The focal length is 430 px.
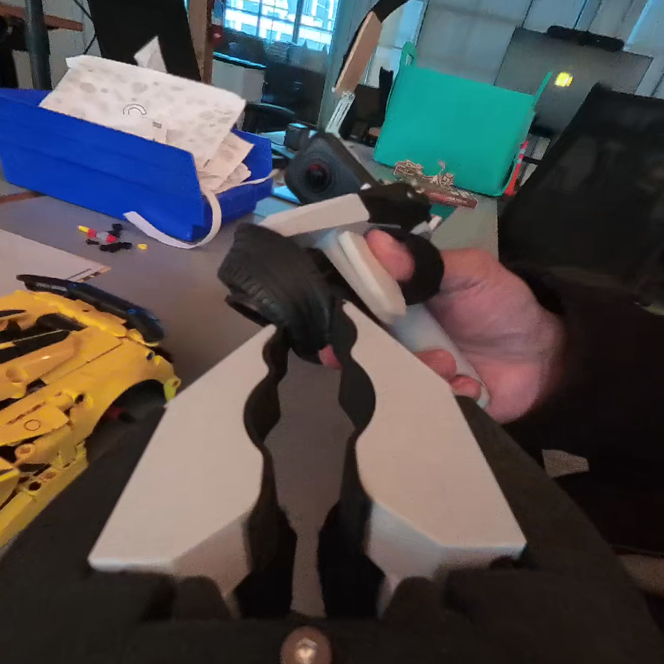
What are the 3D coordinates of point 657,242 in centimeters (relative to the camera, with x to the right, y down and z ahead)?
(69.0, -18.4, 95.6)

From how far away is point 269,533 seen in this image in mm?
75

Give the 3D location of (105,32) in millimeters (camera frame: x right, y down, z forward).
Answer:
(-590, -768, 1131)

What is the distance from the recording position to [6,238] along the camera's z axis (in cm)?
41.2

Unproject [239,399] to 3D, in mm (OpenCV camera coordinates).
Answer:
(-21, 16, 93)

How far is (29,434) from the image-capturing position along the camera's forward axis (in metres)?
0.176

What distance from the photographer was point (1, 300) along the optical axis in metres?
0.250

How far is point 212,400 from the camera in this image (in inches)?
3.66

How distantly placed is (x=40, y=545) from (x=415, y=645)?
0.056m

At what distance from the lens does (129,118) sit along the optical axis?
558 mm

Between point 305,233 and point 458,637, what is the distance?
140 mm

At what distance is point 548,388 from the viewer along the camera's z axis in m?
0.264

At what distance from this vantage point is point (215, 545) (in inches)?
2.49

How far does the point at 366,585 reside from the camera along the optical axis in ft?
0.629
